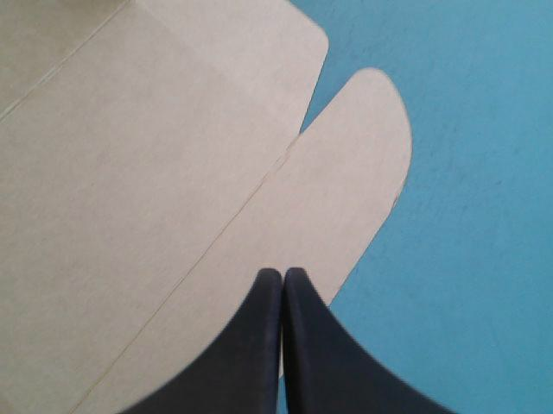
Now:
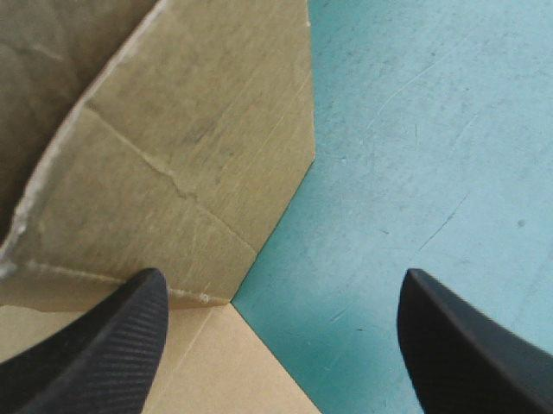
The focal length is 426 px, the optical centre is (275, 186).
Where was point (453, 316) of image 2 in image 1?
on the gripper
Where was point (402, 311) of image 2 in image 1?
on the gripper
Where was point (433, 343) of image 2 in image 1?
on the gripper
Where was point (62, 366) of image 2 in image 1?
on the gripper
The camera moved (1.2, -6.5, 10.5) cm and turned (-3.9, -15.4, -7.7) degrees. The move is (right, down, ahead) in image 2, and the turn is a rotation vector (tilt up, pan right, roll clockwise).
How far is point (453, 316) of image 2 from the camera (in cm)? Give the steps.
Same point in image 1: it moves with the camera, so can't triangulate
Depth ≈ 9.1 cm
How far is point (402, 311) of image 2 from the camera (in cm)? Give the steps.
Same point in image 1: it moves with the camera, so can't triangulate
Depth ≈ 11.7 cm
